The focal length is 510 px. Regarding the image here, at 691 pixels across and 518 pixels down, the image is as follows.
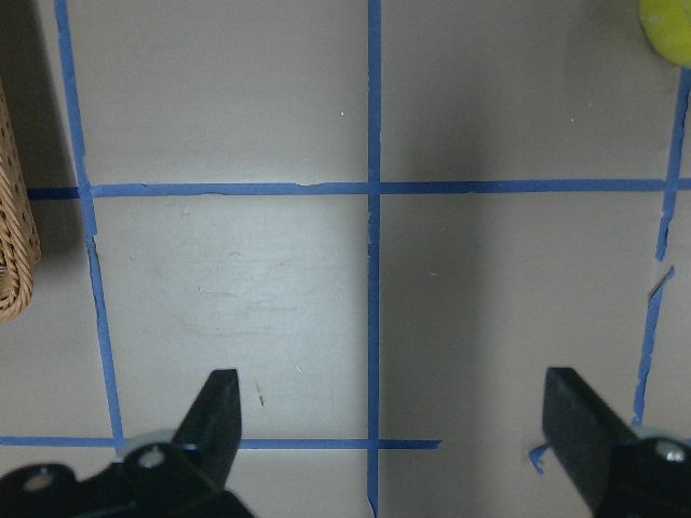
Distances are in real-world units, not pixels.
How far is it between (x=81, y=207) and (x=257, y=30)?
0.208 metres

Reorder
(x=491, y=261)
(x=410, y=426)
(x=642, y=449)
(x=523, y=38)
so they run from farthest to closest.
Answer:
1. (x=410, y=426)
2. (x=491, y=261)
3. (x=523, y=38)
4. (x=642, y=449)

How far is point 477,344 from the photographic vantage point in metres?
0.449

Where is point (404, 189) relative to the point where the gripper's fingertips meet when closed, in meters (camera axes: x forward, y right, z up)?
(0.257, 0.030, 0.095)

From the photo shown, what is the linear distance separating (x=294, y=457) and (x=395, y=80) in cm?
35.2

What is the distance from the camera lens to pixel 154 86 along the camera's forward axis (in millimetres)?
401

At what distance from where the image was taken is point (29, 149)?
41.5 cm

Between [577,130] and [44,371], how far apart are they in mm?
512

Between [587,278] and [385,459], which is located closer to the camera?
[587,278]

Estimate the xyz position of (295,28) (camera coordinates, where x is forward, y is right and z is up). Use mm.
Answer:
(387, -45, 176)

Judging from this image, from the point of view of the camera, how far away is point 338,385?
1.517 feet

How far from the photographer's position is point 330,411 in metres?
0.469

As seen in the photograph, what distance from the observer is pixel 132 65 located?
397 millimetres

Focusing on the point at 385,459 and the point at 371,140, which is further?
the point at 385,459

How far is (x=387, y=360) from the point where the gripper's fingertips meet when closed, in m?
0.301

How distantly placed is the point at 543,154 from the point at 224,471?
0.362 metres

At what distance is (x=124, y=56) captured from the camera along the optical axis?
0.396 meters

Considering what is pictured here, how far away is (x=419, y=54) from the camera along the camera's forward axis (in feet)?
1.279

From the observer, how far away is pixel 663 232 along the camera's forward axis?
42.0 cm

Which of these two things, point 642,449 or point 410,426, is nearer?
point 642,449

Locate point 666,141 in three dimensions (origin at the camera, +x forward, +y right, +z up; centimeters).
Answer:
(40.2, 24.9, 9.2)

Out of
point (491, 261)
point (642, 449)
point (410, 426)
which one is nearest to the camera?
point (642, 449)

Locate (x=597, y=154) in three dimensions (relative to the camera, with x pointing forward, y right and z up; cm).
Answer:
(40.5, 19.6, 8.2)

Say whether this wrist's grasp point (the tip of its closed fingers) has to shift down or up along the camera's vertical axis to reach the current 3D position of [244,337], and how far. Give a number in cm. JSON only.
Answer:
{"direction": "down", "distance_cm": 3.3}

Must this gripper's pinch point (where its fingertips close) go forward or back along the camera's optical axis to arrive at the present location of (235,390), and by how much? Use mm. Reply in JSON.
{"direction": "back", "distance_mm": 20}

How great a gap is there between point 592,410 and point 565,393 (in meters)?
0.013

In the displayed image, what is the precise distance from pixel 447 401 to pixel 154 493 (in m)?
0.405
